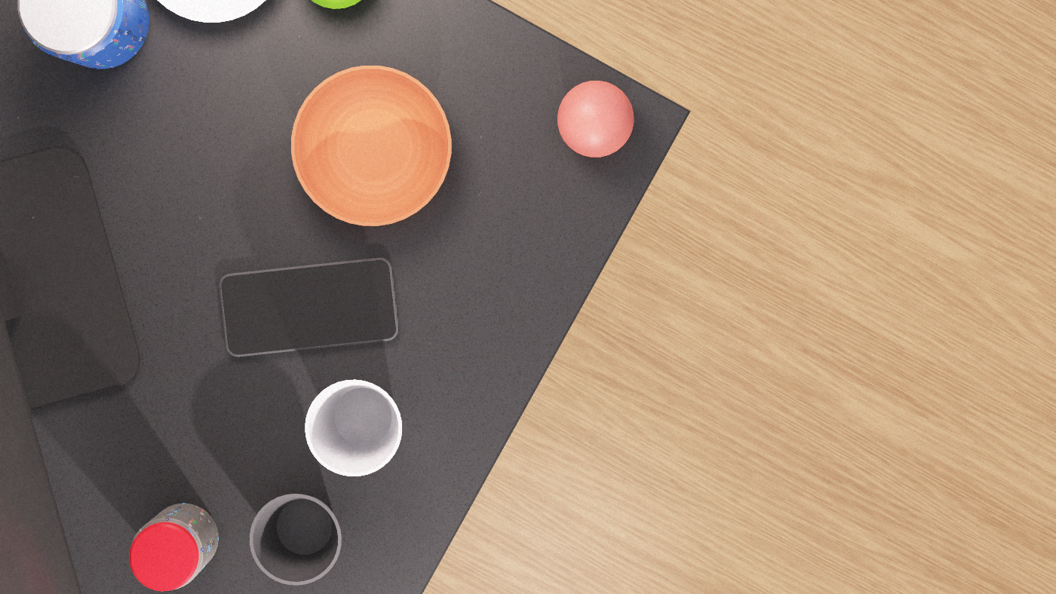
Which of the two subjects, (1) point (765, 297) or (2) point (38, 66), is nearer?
(2) point (38, 66)

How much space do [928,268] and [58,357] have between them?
4.420 feet

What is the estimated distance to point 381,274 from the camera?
1886mm

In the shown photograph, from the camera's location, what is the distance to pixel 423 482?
190.2 cm

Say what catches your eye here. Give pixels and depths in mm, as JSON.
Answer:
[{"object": "cup", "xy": [295, 539], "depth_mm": 1900}]

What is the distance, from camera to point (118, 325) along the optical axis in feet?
6.190

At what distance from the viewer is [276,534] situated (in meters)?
1.897

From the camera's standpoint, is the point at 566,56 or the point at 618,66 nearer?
the point at 566,56

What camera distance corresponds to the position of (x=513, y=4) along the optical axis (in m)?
2.827

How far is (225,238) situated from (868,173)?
3.911 ft

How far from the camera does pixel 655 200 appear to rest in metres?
2.838

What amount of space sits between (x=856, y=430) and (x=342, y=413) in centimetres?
113.1

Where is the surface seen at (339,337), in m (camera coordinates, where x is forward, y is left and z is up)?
(1.889, 0.167, -0.036)

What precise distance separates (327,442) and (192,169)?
272 millimetres

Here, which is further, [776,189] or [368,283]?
[776,189]

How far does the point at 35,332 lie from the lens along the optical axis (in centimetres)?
188.7

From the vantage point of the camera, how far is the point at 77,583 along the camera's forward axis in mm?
1790

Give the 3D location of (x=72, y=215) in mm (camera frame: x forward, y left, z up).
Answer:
(1883, 402, 72)
